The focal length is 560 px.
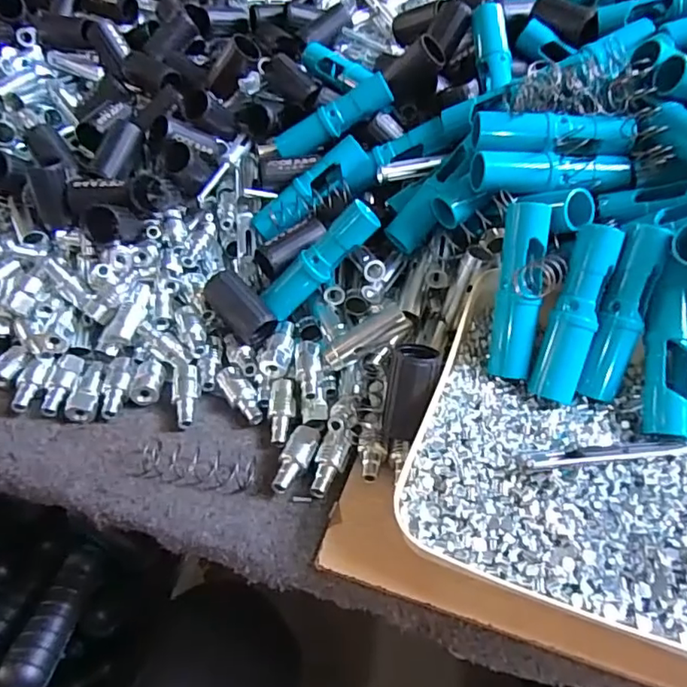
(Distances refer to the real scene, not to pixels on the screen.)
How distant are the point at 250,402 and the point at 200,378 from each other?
0.047 metres

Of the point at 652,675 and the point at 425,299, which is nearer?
the point at 652,675

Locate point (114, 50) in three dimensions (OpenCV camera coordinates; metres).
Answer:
(-0.256, -0.328, 0.623)

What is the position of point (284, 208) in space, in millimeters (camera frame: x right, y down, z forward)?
(-54, -122, 506)

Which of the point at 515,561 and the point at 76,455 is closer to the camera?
the point at 515,561

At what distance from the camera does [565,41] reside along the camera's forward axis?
0.527 meters

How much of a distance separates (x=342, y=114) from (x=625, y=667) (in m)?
0.479

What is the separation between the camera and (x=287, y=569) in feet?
1.185

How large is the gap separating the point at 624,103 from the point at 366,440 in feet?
1.051

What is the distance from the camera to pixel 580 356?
0.373 metres

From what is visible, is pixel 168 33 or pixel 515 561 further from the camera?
pixel 168 33

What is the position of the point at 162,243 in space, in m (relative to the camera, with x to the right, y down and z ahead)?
(-0.166, -0.092, 0.514)

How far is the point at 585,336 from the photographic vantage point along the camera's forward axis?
0.370 meters

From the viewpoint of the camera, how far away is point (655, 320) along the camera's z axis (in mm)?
373

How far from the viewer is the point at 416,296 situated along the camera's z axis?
0.467m

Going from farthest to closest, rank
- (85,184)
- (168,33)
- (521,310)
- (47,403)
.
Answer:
(168,33), (85,184), (47,403), (521,310)

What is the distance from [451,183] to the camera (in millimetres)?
446

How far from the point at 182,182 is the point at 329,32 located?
249 mm

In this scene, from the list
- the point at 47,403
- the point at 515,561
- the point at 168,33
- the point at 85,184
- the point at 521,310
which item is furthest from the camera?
the point at 168,33

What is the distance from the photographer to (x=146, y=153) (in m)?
0.575

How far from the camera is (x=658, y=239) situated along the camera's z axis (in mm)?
360

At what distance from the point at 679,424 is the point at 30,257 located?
54.5cm

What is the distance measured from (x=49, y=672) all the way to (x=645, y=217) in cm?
55.6
